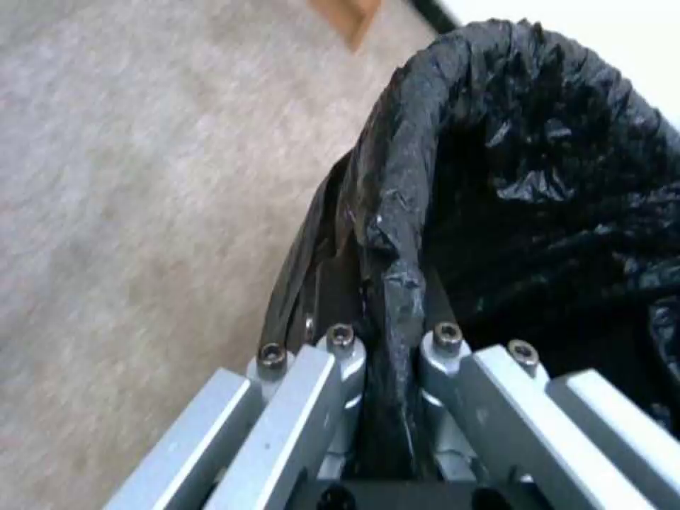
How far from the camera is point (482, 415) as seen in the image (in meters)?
0.076

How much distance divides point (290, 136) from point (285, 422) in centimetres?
44.4

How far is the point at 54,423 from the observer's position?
0.248m

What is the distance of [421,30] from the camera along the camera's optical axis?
2.772 feet

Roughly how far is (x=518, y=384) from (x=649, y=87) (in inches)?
41.96

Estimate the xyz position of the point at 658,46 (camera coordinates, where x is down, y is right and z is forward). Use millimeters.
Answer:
(-348, 713, 770)

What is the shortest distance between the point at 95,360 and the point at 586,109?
0.355 meters

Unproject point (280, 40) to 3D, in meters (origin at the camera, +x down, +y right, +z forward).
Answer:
(-0.254, -0.094, 0.546)

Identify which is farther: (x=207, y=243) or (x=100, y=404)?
(x=207, y=243)

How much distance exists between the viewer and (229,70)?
46.6 centimetres

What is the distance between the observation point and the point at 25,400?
245mm

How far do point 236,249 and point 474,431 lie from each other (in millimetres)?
334

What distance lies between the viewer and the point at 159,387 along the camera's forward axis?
0.292m

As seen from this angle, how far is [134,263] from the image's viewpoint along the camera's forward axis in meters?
0.317

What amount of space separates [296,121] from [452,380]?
45.8 centimetres

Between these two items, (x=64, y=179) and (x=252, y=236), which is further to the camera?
(x=252, y=236)

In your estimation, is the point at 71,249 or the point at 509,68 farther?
the point at 71,249

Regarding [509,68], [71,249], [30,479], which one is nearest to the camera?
[509,68]

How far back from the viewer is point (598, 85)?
164mm

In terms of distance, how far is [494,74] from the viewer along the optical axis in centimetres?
16.0

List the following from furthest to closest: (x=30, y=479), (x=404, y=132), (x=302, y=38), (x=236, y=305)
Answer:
(x=302, y=38), (x=236, y=305), (x=30, y=479), (x=404, y=132)

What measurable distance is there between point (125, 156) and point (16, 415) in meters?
0.192

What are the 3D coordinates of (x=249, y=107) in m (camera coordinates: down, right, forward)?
(-0.147, -0.120, 0.462)
